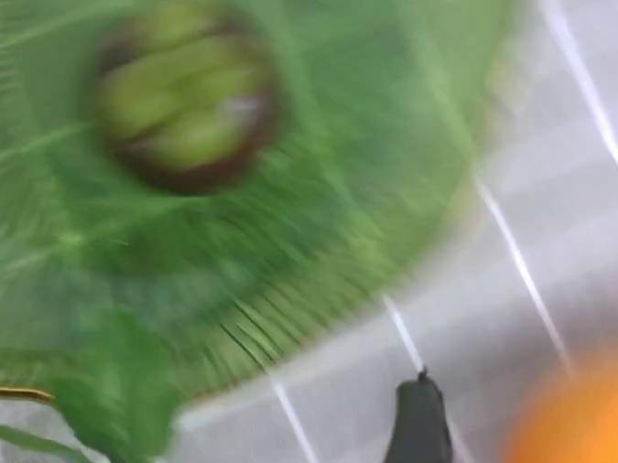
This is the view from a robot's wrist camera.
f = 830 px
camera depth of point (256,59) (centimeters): 30
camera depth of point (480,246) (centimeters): 30
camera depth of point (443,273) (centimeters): 29
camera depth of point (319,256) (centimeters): 30
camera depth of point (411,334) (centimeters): 29
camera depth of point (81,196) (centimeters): 30
